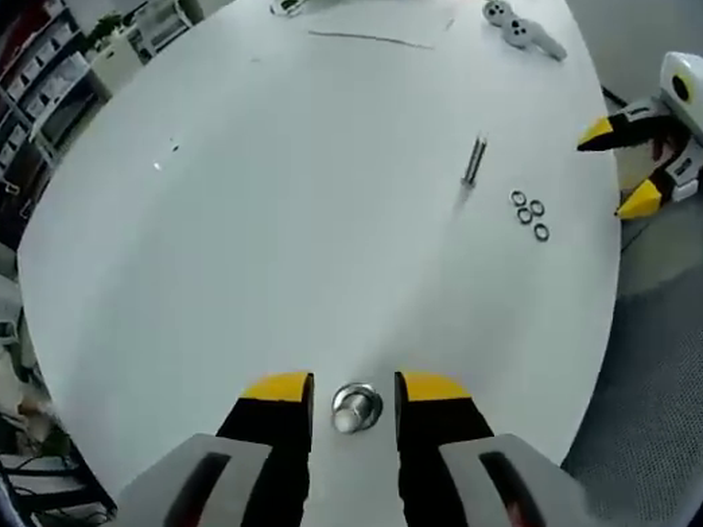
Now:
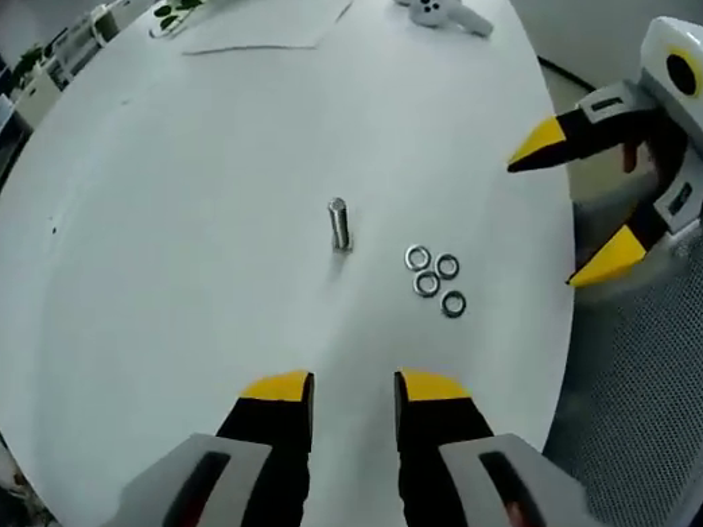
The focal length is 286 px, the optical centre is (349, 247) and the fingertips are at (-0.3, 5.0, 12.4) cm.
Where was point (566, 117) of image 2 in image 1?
[613, 118]
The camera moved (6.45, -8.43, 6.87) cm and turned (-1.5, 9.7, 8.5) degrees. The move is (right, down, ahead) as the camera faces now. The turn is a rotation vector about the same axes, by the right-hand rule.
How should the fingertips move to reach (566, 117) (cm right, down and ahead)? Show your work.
In image 1: (613, 118)
Lens distortion: too large to triangulate
Depth by eye ≈ 13.1 cm
Right of the camera ≈ 14.1 cm
Down from the camera ≈ -8.5 cm
Offset = (right, down, depth) - fingertips = (14.1, -8.5, 13.1) - (-0.3, 5.0, 12.4) = (14.4, -13.5, 0.7) cm
Between the fingers? no
